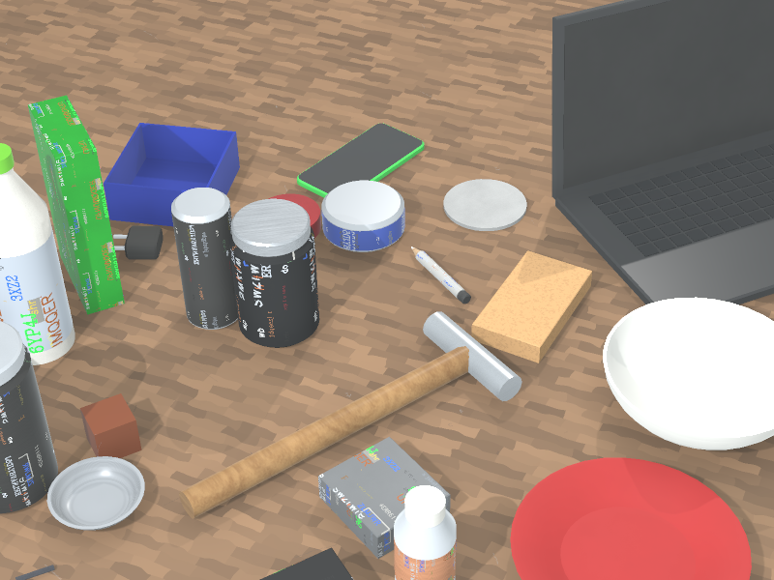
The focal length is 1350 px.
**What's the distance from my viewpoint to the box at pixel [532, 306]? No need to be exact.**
4 feet

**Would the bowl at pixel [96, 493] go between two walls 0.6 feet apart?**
yep

